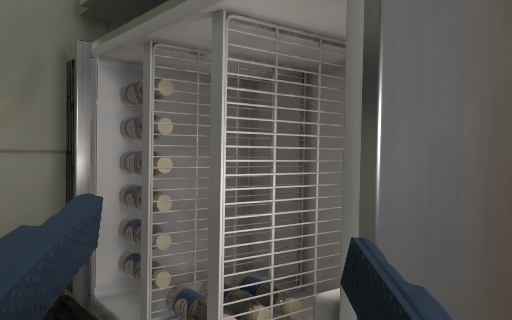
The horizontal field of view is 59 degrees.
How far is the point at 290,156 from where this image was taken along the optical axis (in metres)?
1.073

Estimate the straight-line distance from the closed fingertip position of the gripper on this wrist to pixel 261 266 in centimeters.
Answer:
98.6

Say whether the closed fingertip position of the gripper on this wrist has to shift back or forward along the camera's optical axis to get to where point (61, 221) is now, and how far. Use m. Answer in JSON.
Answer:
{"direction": "back", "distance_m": 0.045}

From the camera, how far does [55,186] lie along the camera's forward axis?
1054mm

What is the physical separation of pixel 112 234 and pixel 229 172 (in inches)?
13.21

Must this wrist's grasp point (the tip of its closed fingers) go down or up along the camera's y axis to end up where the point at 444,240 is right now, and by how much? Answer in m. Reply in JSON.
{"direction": "down", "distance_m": 0.045}

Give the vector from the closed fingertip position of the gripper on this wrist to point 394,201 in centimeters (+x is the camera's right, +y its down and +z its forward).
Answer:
(13.8, 0.0, 19.8)

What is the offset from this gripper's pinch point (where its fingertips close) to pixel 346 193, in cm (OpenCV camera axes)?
(9.7, -0.6, 20.9)

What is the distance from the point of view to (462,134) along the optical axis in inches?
18.63

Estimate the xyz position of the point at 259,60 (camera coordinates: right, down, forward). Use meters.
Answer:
(0.007, -0.208, 0.939)

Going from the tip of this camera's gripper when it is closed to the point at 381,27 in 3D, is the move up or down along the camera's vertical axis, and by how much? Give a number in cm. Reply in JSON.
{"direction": "up", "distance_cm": 15.1}

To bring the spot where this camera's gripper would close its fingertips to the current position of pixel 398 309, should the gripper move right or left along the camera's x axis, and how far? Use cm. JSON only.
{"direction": "right", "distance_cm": 6.0}

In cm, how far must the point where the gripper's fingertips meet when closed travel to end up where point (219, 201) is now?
40.8

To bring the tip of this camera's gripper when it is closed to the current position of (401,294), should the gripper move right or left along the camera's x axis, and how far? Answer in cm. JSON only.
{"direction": "right", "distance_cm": 6.4}

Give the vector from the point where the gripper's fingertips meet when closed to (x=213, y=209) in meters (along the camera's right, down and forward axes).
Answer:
(-0.045, 0.032, 0.418)

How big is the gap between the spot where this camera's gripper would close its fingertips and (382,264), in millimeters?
69

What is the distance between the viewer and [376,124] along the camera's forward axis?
38.8 cm

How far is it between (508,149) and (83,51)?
2.755 feet

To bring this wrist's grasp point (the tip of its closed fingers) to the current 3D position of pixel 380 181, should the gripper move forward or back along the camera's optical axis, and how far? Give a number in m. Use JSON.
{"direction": "forward", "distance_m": 0.185}

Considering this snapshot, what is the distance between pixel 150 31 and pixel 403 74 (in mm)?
480
